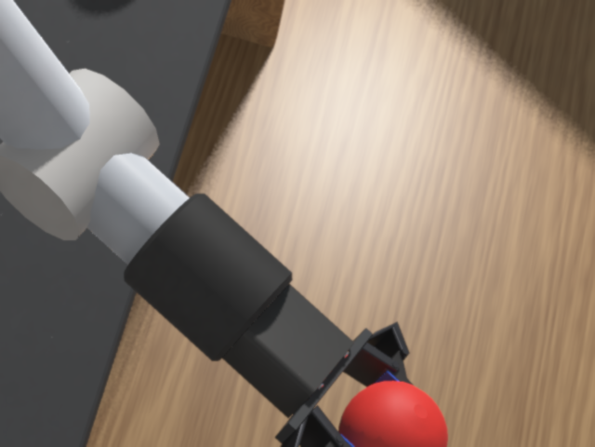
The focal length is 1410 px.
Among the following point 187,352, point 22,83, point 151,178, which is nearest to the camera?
point 22,83

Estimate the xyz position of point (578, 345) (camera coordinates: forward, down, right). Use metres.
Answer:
(1.811, 0.157, 0.361)

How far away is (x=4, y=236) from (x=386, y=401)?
0.322 m

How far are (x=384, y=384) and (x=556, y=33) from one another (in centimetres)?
129.4

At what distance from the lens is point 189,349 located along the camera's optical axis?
68.47 inches

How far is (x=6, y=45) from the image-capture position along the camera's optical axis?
2.482ft

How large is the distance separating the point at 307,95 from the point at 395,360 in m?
1.095

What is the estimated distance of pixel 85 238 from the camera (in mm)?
986

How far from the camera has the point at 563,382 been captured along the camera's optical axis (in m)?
1.786

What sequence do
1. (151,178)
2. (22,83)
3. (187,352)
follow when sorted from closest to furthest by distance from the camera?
(22,83)
(151,178)
(187,352)

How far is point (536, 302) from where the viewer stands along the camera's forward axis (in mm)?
1830

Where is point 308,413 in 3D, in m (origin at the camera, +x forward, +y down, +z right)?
(0.798, 0.107, 0.006)

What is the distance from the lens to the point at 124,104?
2.695ft

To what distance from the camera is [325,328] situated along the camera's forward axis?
0.835 m

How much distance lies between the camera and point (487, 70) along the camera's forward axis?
1977 mm

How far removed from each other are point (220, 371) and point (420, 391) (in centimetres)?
92.9

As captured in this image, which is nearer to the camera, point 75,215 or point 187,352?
point 75,215

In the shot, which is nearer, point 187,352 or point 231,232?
point 231,232

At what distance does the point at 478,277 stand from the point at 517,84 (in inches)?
12.12

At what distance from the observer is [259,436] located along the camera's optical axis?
170.3cm

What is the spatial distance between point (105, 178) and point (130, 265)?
0.171 feet

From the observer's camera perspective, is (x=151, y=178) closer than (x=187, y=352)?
Yes

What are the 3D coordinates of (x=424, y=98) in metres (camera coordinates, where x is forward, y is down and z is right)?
(1.943, -0.172, 0.175)
